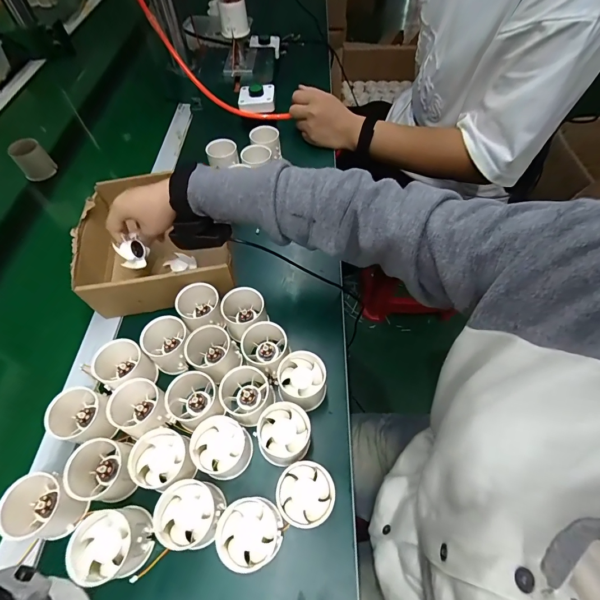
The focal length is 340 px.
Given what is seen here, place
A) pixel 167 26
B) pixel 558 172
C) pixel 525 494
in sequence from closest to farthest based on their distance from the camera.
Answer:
pixel 525 494 → pixel 167 26 → pixel 558 172

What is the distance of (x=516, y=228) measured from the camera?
0.775 ft

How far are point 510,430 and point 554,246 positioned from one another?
0.126 m

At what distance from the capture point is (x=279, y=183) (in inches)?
13.65

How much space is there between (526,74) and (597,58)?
74mm

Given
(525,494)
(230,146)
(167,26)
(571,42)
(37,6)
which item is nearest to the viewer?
(525,494)

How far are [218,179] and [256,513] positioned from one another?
0.332 metres

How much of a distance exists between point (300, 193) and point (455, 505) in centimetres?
30.6

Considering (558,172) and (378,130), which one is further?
(558,172)

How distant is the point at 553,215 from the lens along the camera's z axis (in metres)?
0.223

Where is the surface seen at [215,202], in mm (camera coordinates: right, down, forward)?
(-91, -105, 361)

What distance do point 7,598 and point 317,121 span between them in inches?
26.31

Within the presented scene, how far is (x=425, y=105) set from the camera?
2.239ft

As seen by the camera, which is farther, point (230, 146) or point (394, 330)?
point (394, 330)

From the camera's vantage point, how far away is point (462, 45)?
58.9cm

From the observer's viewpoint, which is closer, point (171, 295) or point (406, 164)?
point (171, 295)

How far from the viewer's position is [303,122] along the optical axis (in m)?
0.629

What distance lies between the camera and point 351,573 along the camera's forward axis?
1.017 ft

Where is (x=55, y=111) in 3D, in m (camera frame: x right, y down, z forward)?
(-0.756, -0.581, 1.038)

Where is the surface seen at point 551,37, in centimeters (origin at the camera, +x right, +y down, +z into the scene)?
(30.7, -32.0, 41.0)

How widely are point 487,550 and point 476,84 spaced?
616 mm

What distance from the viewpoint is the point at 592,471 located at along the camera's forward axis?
0.588 feet

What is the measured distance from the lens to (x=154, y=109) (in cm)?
108.9
